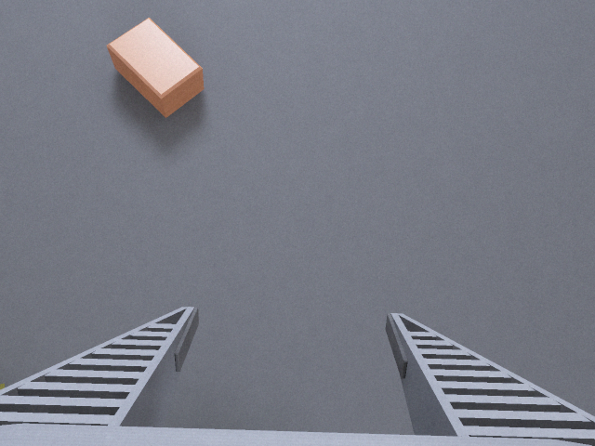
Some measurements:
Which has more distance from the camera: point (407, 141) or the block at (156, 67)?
Point (407, 141)
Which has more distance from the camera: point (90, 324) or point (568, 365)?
Point (568, 365)
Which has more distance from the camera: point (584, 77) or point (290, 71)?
Point (584, 77)
